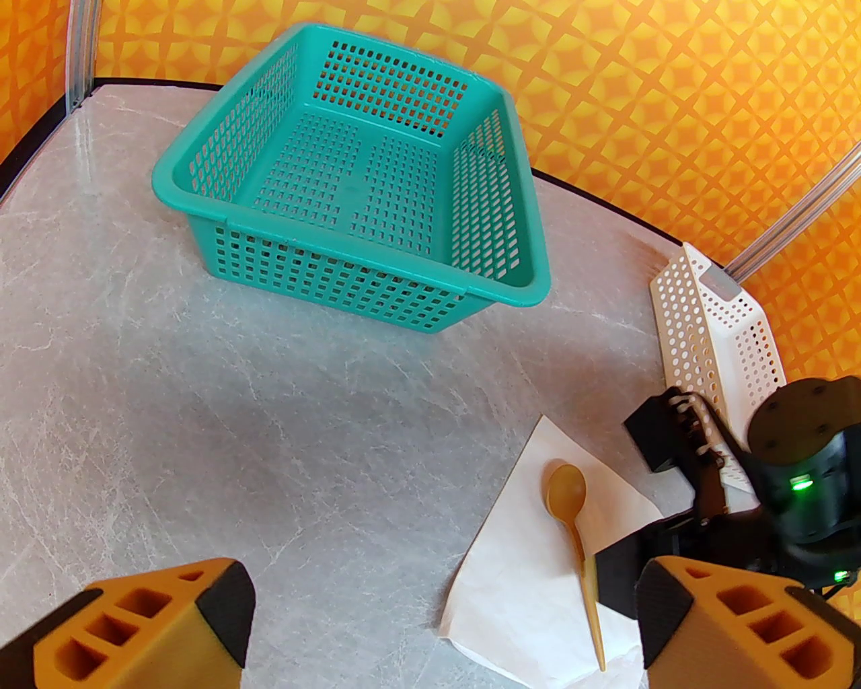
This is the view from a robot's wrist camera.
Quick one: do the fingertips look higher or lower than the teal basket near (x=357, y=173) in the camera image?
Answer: The fingertips are lower in the camera image.
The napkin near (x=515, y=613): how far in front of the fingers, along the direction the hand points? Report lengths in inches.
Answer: Around 3.9 inches to go.
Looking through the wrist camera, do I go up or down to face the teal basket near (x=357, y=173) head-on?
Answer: Shift up, then it points at the teal basket near (x=357, y=173).
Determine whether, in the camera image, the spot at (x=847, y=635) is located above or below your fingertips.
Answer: The spot at (x=847, y=635) appears below the fingertips in the camera image.
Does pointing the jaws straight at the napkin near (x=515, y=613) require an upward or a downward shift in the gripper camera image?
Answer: Move down in the image.
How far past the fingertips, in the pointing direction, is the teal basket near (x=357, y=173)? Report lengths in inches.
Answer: Around 15.9 inches to go.
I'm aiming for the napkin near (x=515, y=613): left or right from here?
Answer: For the napkin near (x=515, y=613), it's right.
